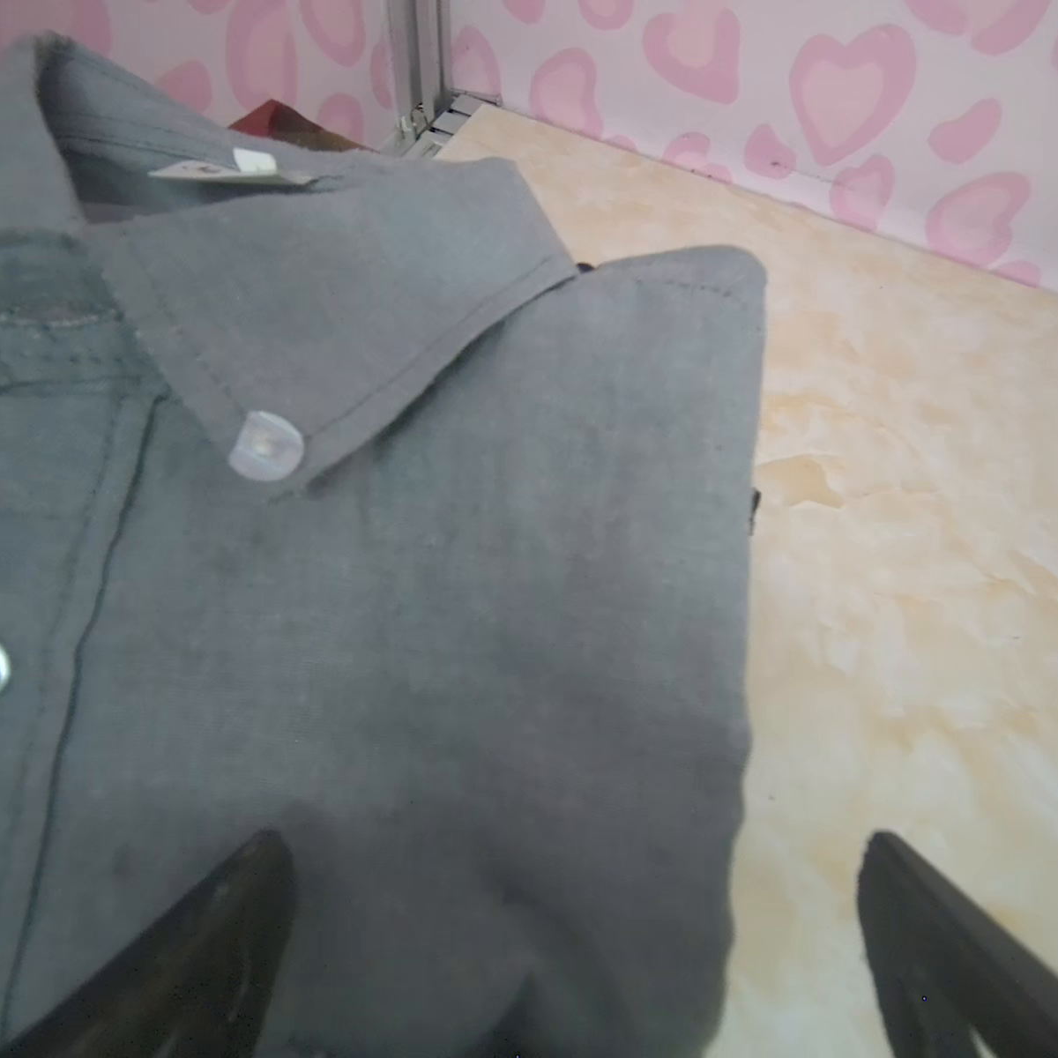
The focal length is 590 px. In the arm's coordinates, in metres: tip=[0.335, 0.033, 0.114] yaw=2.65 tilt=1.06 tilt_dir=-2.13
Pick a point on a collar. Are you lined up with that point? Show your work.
Collar: pixel (301, 299)
Spot straight below the gripper: (518, 911)
Error right in the image: about -0.056 m
Error up in the image: about 0.092 m
Image right, in the arm's axes = (cos(yaw), sin(yaw)) = (cos(2.65), sin(2.65)) = (-0.882, 0.472)
Image up, in the arm's axes = (-sin(yaw), cos(yaw)) = (-0.472, -0.882)
Move = error right * image right + error up * image up = -0.056 * (-0.882, 0.472) + 0.092 * (-0.472, -0.882) = (0.006, -0.108) m
Target = tip + move = (0.335, 0.033) + (0.006, -0.108) = (0.341, -0.075) m
Length of the move = sqrt(0.006^2 + (-0.108)^2) = 0.108 m
Lined up (within 0.02 m)? 0.108 >= 0.02, so no
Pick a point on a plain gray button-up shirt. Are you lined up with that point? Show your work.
Plain gray button-up shirt: pixel (400, 648)
Spot straight below the gripper: (518, 911)
Error right in the image: about -0.031 m
Error up in the image: about 0.035 m
Image right, in the arm's axes = (cos(yaw), sin(yaw)) = (cos(2.65), sin(2.65)) = (-0.882, 0.472)
Image up, in the arm's axes = (-sin(yaw), cos(yaw)) = (-0.472, -0.882)
Move = error right * image right + error up * image up = -0.031 * (-0.882, 0.472) + 0.035 * (-0.472, -0.882) = (0.011, -0.046) m
Target = tip + move = (0.335, 0.033) + (0.011, -0.046) = (0.346, -0.013) m
Length of the move = sqrt(0.011^2 + (-0.046)^2) = 0.047 m
Lined up (within 0.02 m)? 0.047 >= 0.02, so no
